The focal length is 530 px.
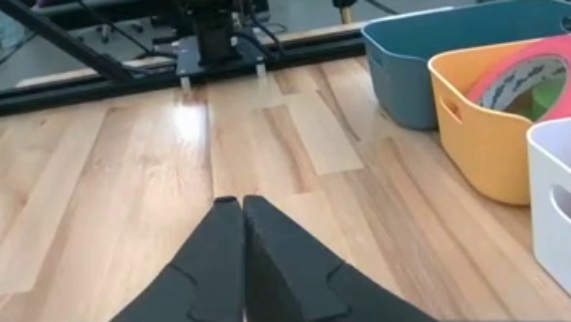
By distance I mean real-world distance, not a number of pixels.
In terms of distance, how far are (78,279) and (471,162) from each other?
0.999 ft

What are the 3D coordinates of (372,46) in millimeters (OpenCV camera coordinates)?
(85, -116, 546)

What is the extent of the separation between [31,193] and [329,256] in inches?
19.44

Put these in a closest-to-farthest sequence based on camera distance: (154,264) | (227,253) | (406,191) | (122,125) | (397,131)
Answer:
(227,253) → (154,264) → (406,191) → (397,131) → (122,125)

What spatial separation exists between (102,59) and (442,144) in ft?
1.56

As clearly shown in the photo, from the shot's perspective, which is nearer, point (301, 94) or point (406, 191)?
point (406, 191)

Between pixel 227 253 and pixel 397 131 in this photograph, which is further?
pixel 397 131

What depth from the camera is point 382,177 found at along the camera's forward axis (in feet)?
1.53

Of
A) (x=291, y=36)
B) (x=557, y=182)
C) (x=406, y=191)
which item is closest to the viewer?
(x=557, y=182)

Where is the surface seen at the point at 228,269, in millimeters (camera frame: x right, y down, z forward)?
(-8, 15, 74)

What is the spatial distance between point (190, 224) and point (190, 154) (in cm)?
12.8

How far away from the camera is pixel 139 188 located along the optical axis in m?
0.49

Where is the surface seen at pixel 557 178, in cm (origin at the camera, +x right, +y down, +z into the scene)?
(14.3, 0.9, 31.0)

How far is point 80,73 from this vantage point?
0.78m

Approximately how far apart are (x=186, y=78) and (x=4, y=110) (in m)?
0.28

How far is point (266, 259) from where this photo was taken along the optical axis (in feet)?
0.27

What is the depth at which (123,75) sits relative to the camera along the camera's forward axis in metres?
0.73

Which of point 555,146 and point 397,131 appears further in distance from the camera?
point 397,131

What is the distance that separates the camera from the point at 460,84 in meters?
0.48

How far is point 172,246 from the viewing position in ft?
1.32

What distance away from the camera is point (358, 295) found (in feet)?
0.23

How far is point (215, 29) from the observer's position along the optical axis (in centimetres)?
71.1

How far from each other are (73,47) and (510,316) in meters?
0.63
